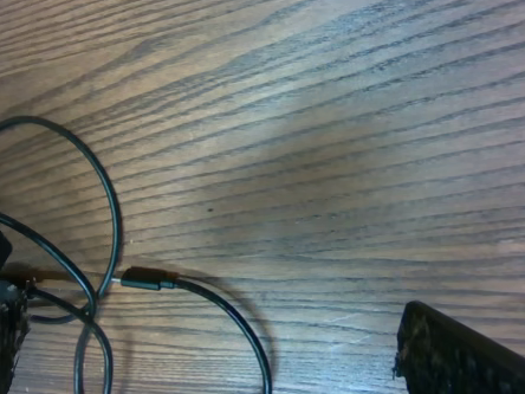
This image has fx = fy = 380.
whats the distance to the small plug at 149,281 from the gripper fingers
12.6 cm
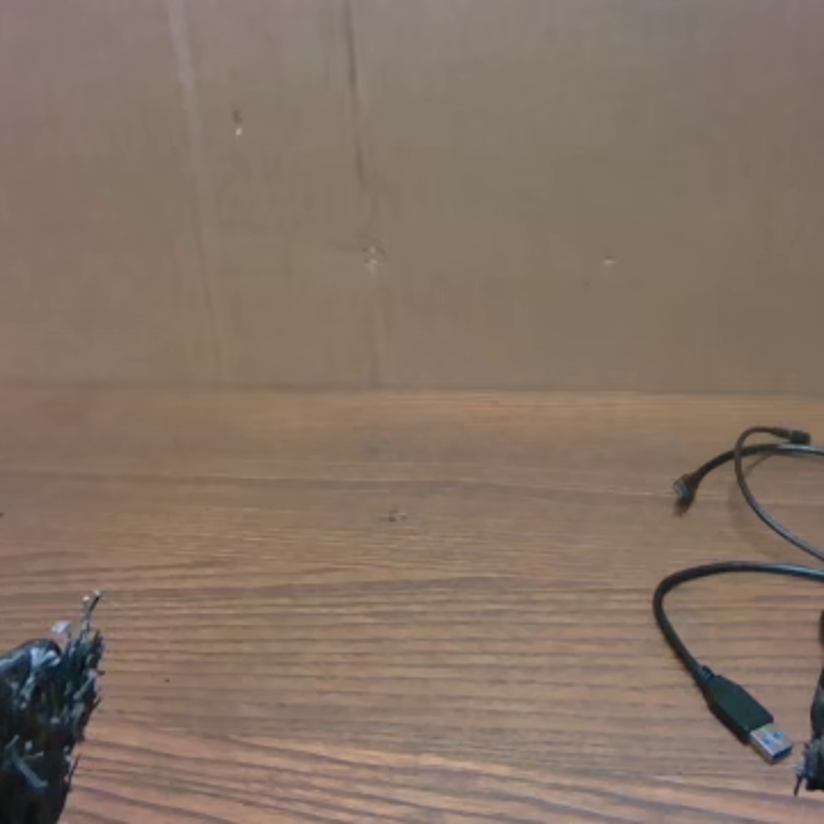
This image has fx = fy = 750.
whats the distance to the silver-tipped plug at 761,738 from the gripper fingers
26.0 cm
